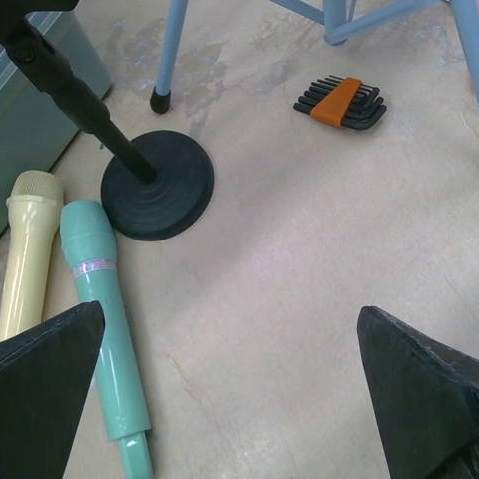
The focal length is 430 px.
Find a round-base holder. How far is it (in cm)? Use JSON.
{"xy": [153, 210], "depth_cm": 38.4}
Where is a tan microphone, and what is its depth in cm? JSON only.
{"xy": [35, 202], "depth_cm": 38.5}
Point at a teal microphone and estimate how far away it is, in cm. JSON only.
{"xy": [88, 239], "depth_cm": 36.3}
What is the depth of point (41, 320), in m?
0.393
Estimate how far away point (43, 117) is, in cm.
40.3
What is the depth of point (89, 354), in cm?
13.4
